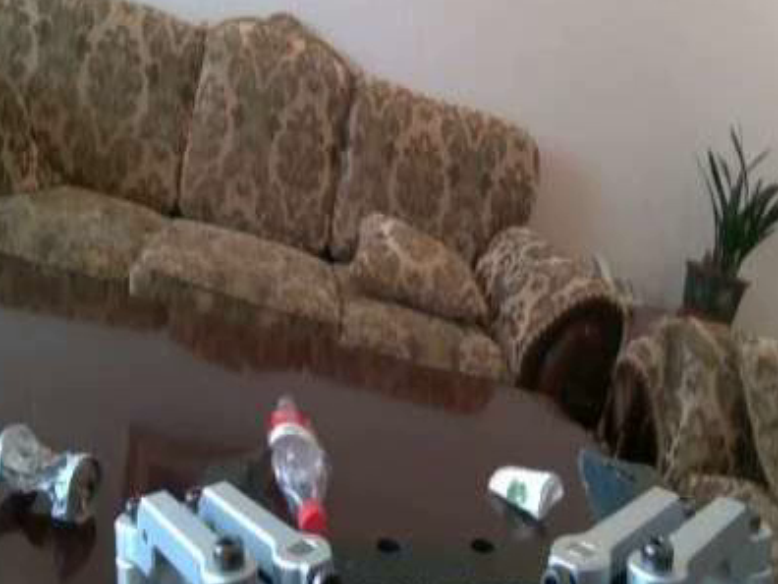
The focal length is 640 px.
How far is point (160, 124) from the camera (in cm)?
227.5
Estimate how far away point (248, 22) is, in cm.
238.5
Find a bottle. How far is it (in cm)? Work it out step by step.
Pixel: (299, 463)
Edges: (274, 411), (327, 523)
Size in the image = sqrt((327 - 274)^2 + (523 - 411)^2) = 124 px
Real size: about 15.5 cm
Distance = focal length * real size / size in the image = 640 * 15.5 / 124 = 80.0 cm
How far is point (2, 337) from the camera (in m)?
1.04
